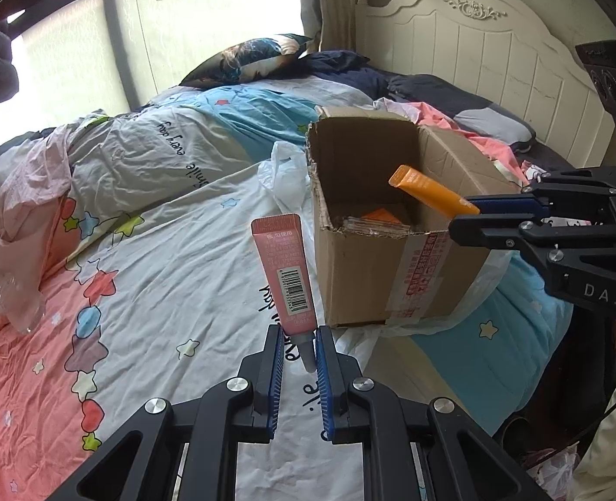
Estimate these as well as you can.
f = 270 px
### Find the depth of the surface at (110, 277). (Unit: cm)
36.5 centimetres.

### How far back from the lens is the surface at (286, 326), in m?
0.113 metres.

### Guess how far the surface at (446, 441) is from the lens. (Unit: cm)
4.9 centimetres.

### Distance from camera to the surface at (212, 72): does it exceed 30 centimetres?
Yes.

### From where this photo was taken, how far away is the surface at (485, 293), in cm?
29.0 centimetres.

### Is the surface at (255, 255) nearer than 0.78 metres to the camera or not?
Yes.

